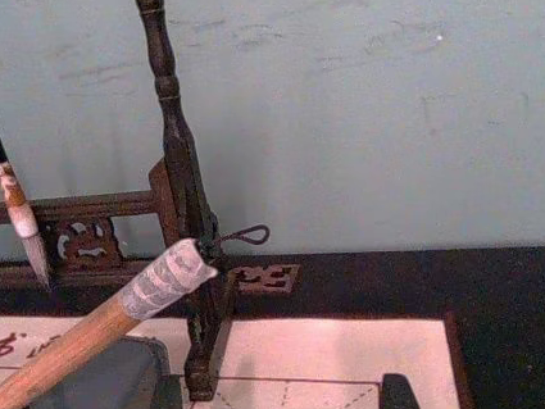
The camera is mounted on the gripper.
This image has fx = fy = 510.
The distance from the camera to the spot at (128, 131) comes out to 39 centimetres.
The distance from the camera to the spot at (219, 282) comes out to 33 centimetres.
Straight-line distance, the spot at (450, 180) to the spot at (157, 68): 23 centimetres.
